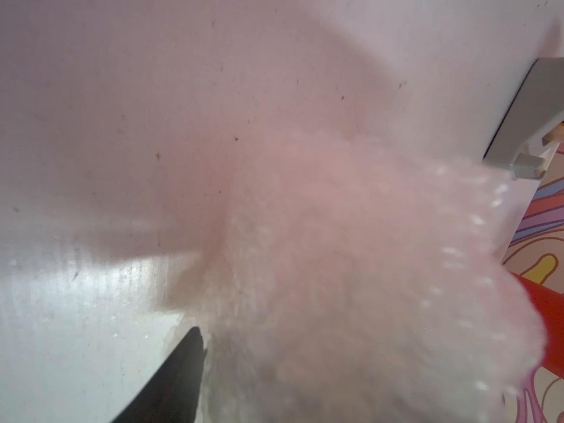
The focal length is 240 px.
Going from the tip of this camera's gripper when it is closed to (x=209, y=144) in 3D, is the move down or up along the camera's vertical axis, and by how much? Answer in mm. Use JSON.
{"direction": "up", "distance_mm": 77}

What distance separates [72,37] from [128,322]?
0.366 feet

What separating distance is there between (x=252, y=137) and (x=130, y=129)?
51 millimetres

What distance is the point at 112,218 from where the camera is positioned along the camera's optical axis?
0.305 feet

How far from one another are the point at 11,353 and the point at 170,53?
12.8cm

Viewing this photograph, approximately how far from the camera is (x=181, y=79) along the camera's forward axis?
0.089 meters

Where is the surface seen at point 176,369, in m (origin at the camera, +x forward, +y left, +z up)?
(0.070, 0.032, -0.045)

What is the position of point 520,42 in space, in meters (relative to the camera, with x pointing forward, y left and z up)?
(0.232, -0.221, 0.148)

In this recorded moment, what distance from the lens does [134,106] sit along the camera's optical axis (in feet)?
0.274

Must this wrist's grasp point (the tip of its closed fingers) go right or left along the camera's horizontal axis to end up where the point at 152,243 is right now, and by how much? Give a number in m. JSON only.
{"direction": "left", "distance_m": 0.054}

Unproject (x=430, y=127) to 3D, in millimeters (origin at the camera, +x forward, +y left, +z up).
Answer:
(196, -118, 63)

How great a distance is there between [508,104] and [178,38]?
0.335 metres

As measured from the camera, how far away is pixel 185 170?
10.2 cm

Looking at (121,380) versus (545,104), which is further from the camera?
(545,104)

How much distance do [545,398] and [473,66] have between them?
0.631 metres

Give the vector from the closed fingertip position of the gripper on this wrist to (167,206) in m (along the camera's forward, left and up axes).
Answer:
(0.008, 0.046, 0.051)

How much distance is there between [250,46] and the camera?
0.324 ft

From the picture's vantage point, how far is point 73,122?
7.6 cm

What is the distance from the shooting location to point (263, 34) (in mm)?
100

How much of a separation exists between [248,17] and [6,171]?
3.97 inches

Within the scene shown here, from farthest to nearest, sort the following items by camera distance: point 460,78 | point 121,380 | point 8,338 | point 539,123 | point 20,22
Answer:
1. point 539,123
2. point 460,78
3. point 121,380
4. point 8,338
5. point 20,22

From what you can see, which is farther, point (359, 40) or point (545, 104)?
point (545, 104)

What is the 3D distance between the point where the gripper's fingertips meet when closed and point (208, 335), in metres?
0.039

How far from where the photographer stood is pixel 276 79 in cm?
11.0

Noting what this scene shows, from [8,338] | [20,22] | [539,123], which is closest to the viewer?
[20,22]

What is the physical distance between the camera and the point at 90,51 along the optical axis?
72 mm
